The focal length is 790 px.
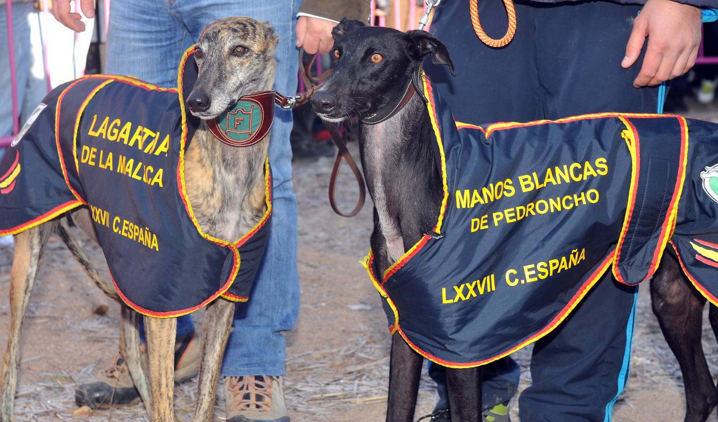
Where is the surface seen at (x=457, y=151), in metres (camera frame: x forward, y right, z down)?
(2.09, 0.26, -0.16)

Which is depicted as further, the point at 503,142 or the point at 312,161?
the point at 312,161

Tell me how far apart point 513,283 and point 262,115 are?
2.93 ft

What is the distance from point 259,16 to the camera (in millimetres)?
2662

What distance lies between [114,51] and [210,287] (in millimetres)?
1060

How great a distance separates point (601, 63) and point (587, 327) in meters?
0.81

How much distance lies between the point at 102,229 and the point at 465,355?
121 centimetres

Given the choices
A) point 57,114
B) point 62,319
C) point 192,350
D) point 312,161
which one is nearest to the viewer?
point 57,114

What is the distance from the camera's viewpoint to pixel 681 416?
2992 mm

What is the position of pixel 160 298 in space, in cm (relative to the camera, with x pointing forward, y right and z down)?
(234, -59, 26)

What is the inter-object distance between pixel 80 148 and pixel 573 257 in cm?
160

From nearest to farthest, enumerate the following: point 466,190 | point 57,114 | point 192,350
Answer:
point 466,190, point 57,114, point 192,350

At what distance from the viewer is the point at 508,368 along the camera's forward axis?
269cm

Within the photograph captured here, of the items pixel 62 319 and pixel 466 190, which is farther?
pixel 62 319

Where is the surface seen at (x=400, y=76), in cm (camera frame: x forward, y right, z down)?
(219, 12, -37)

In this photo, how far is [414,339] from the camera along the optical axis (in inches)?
86.2

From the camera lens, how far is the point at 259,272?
2945mm

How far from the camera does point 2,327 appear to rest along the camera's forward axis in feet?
12.2

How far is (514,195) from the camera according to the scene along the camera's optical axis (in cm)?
216

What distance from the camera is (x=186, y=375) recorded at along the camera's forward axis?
10.6ft

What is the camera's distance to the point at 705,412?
8.67ft

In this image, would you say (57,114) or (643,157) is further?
(57,114)

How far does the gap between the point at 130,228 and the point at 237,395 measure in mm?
844
